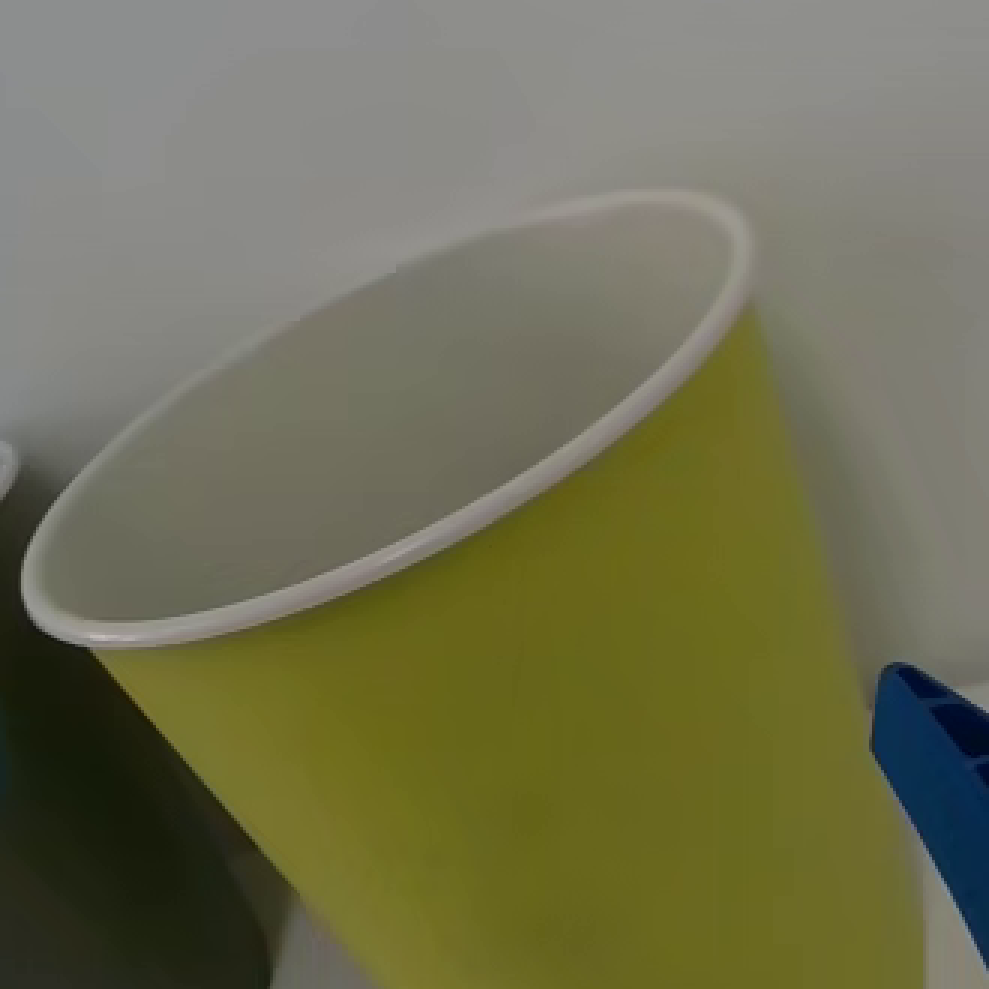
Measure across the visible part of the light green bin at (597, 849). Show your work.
Actual size ≈ 16.6 cm
Opposite edges: (226, 807), (850, 645)
Apparent size = √((850 − 226)² + (807 − 645)²) = 645 px
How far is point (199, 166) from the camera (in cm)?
39.4
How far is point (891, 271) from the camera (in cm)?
37.3
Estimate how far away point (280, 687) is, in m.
0.23
